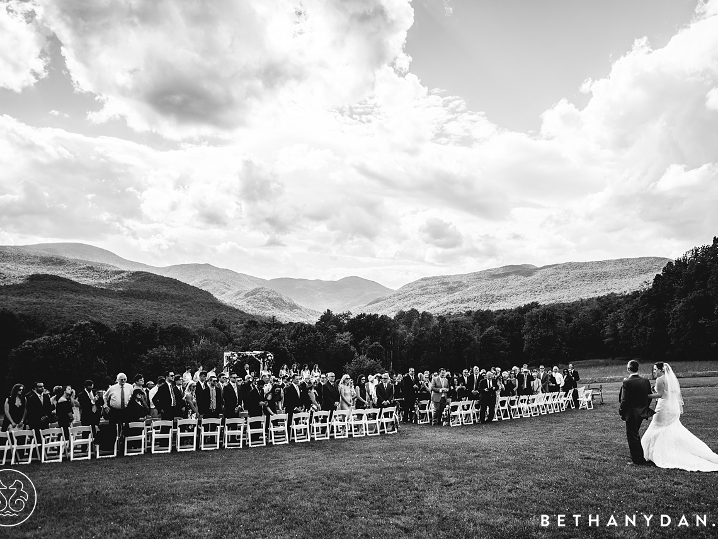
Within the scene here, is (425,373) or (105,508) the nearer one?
(105,508)

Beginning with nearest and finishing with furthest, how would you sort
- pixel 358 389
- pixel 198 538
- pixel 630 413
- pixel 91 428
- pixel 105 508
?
pixel 198 538 < pixel 105 508 < pixel 630 413 < pixel 91 428 < pixel 358 389

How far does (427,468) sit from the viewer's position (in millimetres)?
9196

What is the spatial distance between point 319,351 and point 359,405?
197 feet

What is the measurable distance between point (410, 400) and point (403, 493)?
10.2m

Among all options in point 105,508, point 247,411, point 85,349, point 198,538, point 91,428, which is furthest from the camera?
point 85,349

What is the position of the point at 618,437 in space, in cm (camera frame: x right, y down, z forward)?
(634, 409, 1180)

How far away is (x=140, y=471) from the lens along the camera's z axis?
9.50m

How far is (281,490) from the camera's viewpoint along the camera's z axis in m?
7.85

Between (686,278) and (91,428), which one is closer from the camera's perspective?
(91,428)

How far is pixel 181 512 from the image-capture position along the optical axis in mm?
6823

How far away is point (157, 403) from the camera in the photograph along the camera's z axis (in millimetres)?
13253

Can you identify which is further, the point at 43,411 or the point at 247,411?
the point at 247,411

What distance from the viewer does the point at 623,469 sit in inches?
333

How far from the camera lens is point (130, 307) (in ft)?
265

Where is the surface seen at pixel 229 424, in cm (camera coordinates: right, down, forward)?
(-367, 440, 1401)

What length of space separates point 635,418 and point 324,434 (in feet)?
28.3

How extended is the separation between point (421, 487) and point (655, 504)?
330 cm

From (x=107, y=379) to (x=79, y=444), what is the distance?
48800mm

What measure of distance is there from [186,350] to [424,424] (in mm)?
55987

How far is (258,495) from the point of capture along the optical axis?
755 centimetres

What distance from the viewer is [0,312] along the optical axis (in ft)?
181

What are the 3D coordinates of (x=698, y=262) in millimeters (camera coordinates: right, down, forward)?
(36322, -719, 51618)
